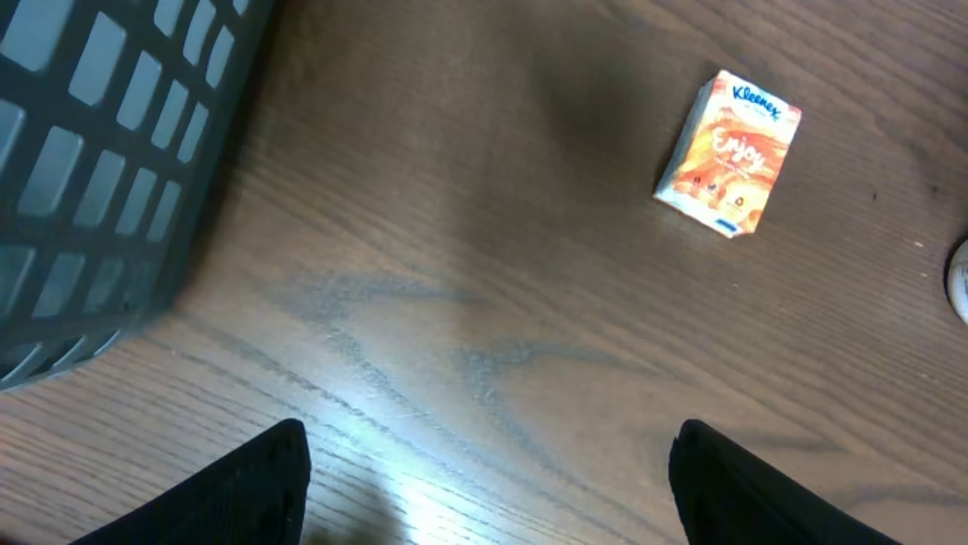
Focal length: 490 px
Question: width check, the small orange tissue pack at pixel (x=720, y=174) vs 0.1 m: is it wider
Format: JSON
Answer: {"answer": false}

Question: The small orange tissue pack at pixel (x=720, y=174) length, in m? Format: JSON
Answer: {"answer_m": 0.075}

